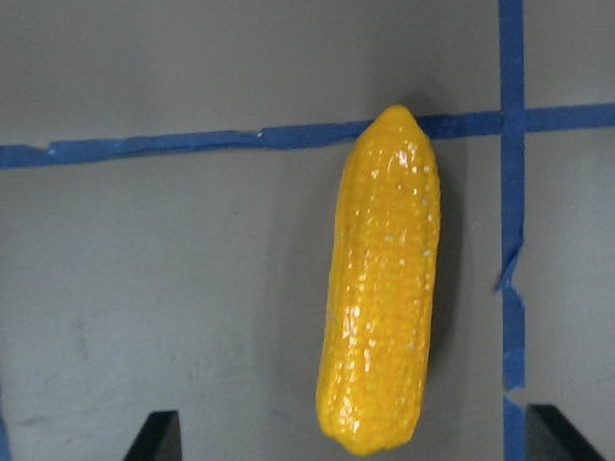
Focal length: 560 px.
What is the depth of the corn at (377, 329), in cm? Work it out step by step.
True size ~ 13.2 cm
Edges: (364, 455), (401, 105)
Size in the image = sqrt((401 - 364)**2 + (455 - 105)**2) = 352 px
Distance from the camera = focal length * true size / size in the image = 560 * 13.2 / 352 = 21.0 cm
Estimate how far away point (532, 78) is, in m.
0.219
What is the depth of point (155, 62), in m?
0.216
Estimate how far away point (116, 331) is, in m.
0.234
